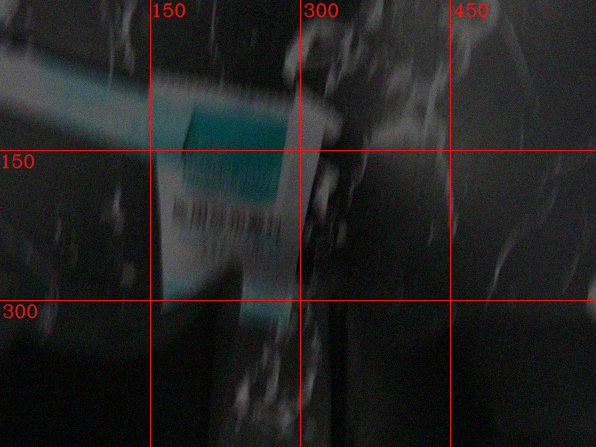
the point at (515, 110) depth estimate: 12 centimetres
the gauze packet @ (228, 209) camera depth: 14 centimetres
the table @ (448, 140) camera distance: 12 centimetres
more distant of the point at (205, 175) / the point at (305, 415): The point at (305, 415)
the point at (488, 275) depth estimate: 15 centimetres
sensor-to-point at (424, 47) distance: 11 centimetres
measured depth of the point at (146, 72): 12 centimetres
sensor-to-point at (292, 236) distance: 15 centimetres
